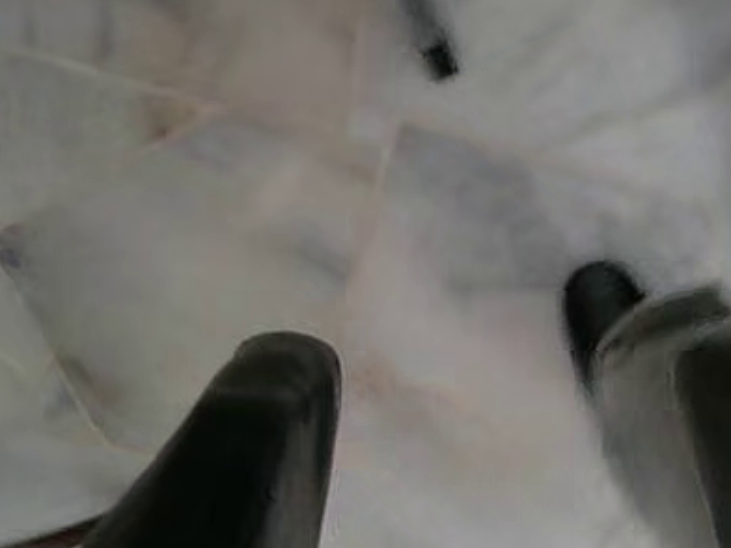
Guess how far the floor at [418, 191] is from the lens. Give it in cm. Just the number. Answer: 63.5
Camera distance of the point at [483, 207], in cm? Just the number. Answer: 62.4
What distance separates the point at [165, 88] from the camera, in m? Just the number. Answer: 0.678
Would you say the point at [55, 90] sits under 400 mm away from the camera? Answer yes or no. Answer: No.
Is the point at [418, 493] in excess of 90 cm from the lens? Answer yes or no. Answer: No.
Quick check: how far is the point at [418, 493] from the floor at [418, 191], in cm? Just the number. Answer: 25.7
